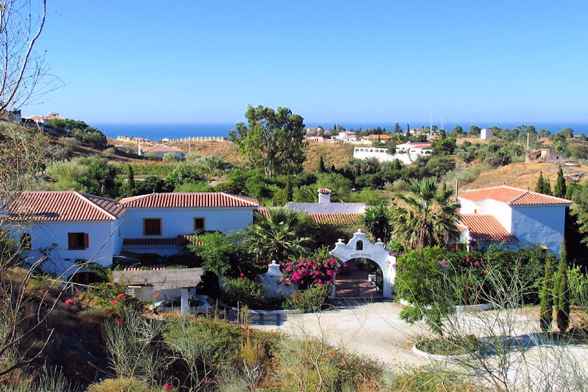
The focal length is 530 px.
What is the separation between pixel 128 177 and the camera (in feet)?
116

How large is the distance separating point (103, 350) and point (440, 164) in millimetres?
60206

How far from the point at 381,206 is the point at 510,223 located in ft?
18.2

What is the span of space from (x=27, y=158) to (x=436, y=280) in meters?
13.1

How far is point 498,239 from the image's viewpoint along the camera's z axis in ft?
72.9

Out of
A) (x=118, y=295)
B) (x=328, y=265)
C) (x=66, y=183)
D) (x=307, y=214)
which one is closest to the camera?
(x=118, y=295)

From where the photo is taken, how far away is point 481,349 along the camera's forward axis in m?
7.73

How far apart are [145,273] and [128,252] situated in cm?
463

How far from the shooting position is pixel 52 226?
1976cm

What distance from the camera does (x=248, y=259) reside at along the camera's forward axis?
19963 mm

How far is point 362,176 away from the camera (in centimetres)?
6324

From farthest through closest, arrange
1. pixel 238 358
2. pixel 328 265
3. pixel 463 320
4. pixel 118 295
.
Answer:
pixel 328 265 → pixel 118 295 → pixel 238 358 → pixel 463 320

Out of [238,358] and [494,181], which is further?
[494,181]

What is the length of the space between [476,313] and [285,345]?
16.6 ft

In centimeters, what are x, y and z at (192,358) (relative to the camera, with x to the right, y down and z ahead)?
(-219, 352, 1149)

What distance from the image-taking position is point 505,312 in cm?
781

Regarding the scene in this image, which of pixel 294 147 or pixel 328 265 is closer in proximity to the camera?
pixel 328 265

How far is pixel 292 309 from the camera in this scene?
18.5m

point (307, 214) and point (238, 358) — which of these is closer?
point (238, 358)

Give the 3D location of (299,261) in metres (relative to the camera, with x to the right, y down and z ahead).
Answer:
(0.19, 2.37, 19.16)

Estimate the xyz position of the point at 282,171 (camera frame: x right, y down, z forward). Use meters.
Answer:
(-1.19, -2.61, 56.74)

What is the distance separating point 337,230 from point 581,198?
52.6 ft

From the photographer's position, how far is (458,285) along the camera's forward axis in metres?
12.0
